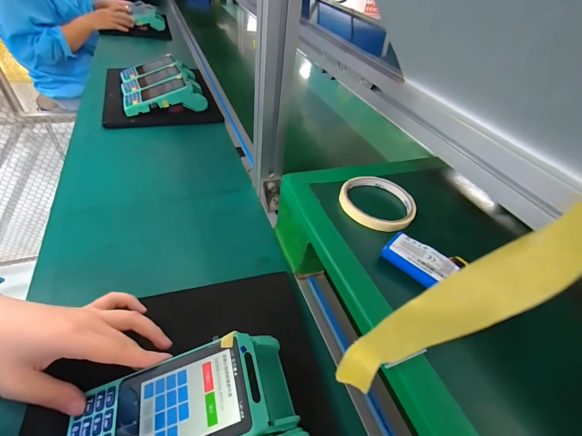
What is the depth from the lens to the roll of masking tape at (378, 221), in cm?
33.5
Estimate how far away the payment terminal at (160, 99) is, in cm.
65.2
